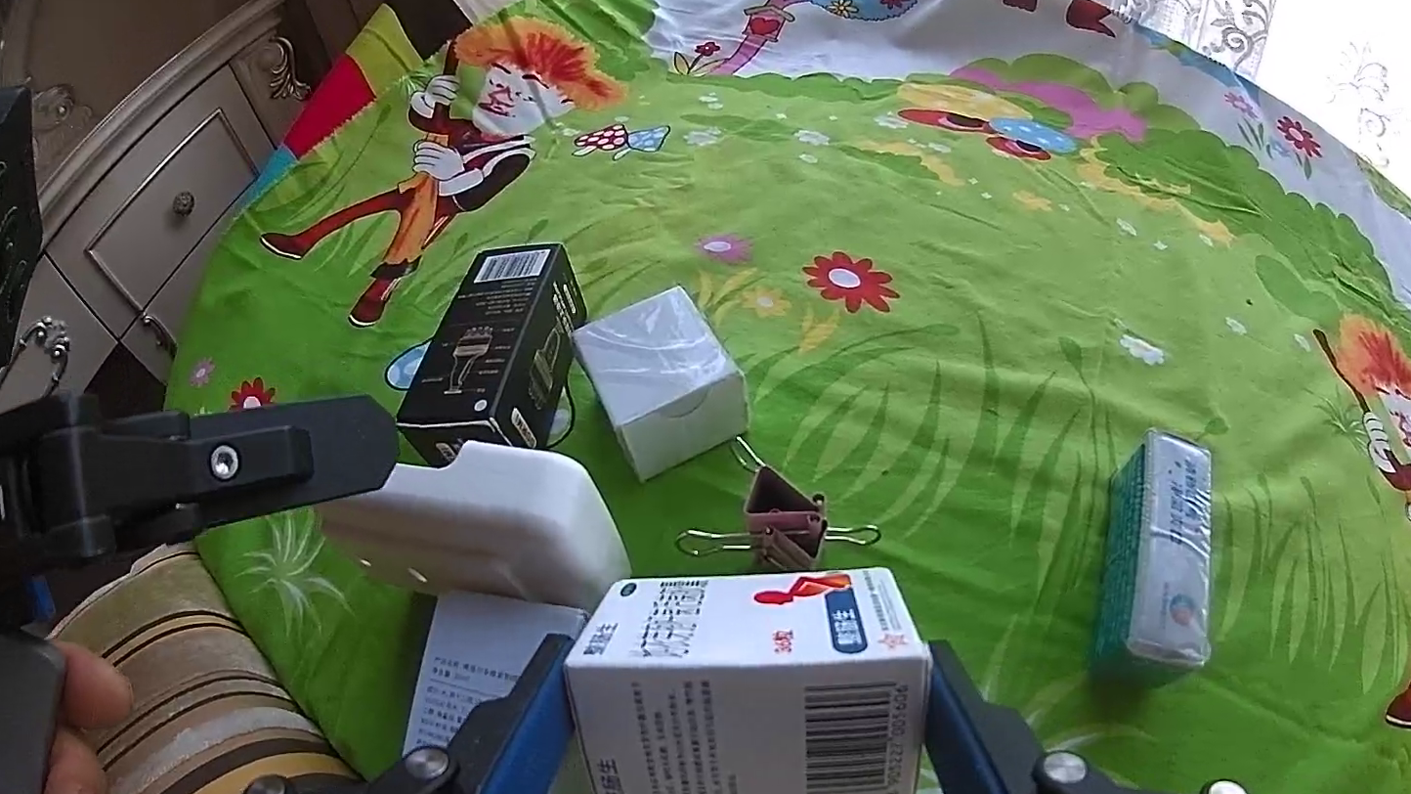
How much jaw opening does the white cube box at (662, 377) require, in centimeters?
approximately 4.0 centimeters
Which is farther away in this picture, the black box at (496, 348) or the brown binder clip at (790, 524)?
the black box
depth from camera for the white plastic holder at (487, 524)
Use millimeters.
approximately 127 millimeters
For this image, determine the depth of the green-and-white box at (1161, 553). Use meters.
approximately 0.134 meters
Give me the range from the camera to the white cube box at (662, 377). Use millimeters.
approximately 172 millimeters
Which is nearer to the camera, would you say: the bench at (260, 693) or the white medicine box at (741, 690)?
the white medicine box
